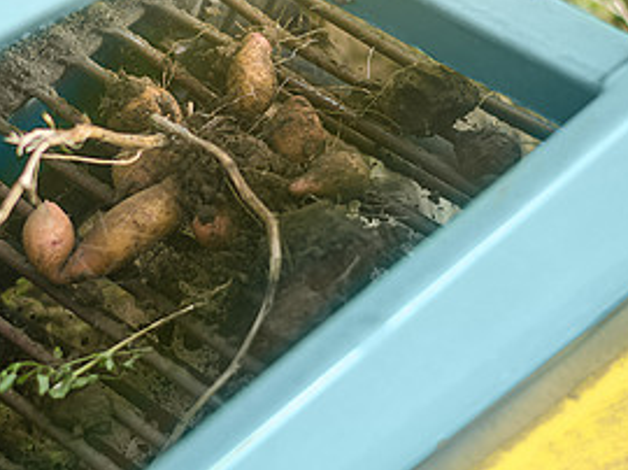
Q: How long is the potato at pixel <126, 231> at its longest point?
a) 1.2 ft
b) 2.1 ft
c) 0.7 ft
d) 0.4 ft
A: d
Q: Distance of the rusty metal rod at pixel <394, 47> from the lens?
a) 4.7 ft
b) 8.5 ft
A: a
